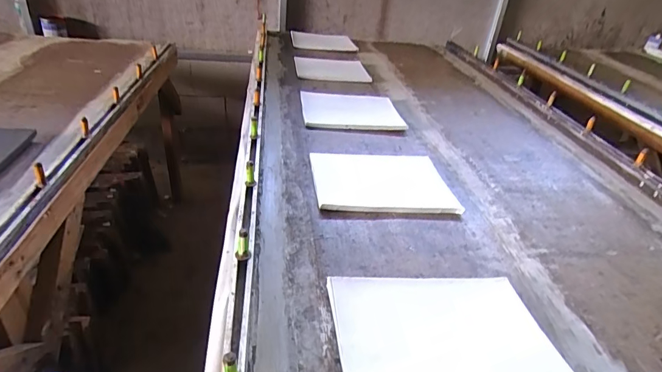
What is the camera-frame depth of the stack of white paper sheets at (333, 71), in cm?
149.6
